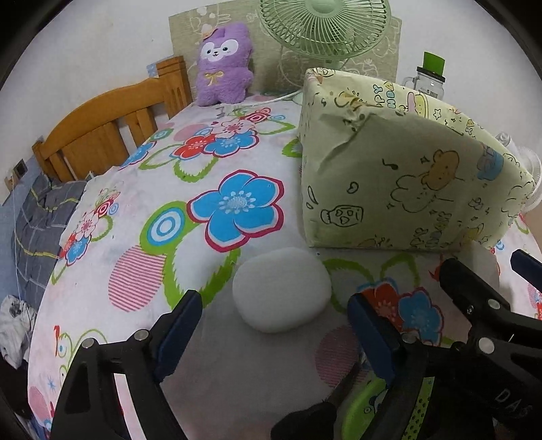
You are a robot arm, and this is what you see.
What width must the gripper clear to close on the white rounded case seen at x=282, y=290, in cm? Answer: Looks like 5.4 centimetres.
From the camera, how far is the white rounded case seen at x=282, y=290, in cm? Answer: The camera is 10.7 centimetres from the white rounded case seen at x=282, y=290.
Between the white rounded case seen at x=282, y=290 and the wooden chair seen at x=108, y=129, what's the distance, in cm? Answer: Looks like 76.0 centimetres.
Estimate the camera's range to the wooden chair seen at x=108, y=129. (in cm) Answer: The camera is 45.9 centimetres from the wooden chair seen at x=108, y=129.
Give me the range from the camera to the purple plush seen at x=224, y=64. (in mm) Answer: Its depth is about 316 millimetres.
